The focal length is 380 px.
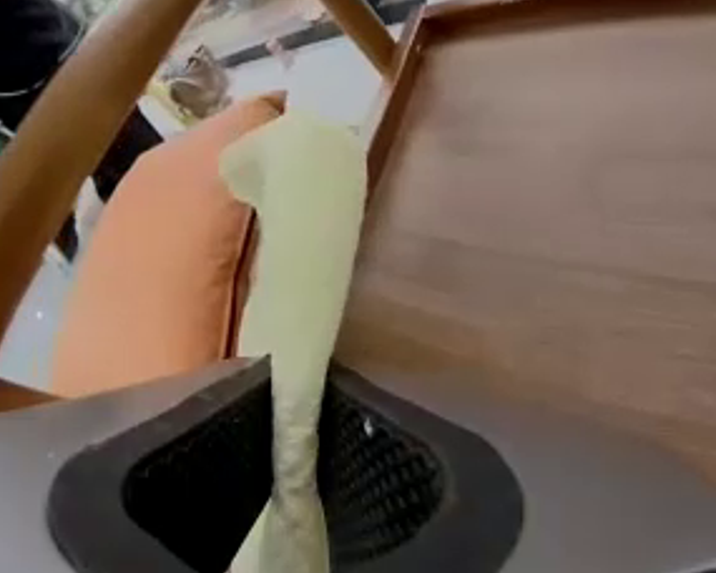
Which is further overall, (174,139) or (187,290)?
(174,139)

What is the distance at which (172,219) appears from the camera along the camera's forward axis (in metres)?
0.48

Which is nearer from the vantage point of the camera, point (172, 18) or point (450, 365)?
point (172, 18)

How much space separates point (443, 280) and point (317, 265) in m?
0.07

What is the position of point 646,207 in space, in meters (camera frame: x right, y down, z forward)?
(0.099, -0.021, 0.115)

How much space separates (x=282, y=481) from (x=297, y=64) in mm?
964

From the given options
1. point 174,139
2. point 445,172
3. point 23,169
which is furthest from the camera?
point 174,139

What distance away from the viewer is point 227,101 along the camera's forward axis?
984mm

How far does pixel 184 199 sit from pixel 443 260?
0.45m

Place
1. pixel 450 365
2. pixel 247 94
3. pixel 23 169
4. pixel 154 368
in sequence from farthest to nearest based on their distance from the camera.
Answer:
pixel 247 94
pixel 154 368
pixel 450 365
pixel 23 169

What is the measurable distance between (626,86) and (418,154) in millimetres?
96

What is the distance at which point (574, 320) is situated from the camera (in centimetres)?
12.1

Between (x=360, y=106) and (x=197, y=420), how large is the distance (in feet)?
2.28

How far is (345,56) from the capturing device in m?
0.74

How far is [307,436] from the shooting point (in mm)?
101

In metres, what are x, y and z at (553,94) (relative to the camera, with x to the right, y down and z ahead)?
(0.088, -0.077, 0.143)

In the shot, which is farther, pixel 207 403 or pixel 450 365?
pixel 450 365

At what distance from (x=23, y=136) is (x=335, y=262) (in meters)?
0.10

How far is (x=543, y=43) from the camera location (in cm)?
14.9

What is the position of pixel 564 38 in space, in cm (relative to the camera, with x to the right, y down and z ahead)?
(10.2, -10.8, 14.4)

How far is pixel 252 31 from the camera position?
0.98m

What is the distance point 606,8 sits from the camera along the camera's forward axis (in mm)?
132

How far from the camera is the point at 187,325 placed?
1.331ft
